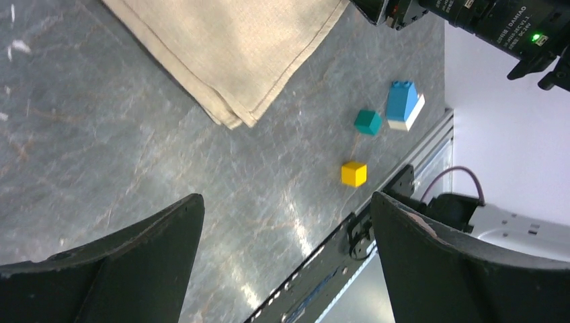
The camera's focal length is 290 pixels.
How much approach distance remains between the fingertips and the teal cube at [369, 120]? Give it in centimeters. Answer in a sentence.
Moving straight along its axis, the tool tip reaches the level of the teal cube at [369, 120] after 21.3cm.
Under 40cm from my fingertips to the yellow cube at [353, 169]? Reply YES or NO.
YES
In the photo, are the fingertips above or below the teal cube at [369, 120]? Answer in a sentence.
The fingertips appear below the teal cube at [369, 120] in the photo.
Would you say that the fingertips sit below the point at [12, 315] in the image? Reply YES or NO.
NO.
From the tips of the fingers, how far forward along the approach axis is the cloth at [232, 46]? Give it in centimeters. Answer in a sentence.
Looking down the gripper's axis, the fingertips are behind the cloth at [232, 46] by 16.2cm.
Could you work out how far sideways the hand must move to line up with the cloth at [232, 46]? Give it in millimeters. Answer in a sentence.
The TCP must translate sideways to align with the cloth at [232, 46], by 48mm to the left.
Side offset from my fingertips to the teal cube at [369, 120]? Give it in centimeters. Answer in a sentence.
Seen from the wrist camera, the teal cube at [369, 120] is offset from the fingertips by 11.2cm to the right.
